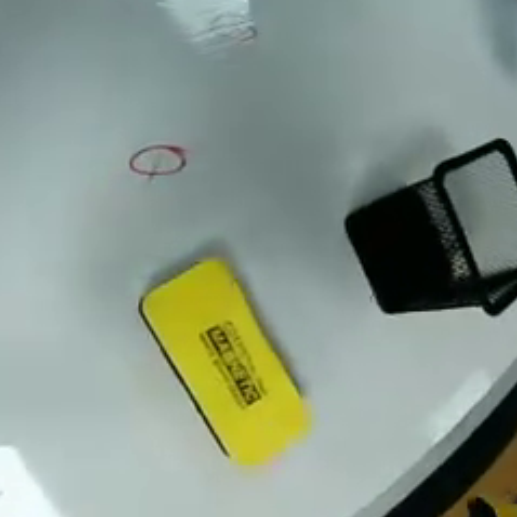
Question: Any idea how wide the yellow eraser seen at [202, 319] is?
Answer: ~4.9 cm

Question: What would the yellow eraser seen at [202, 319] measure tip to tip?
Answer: ~10.7 cm

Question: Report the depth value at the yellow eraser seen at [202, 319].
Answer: ~23.3 cm

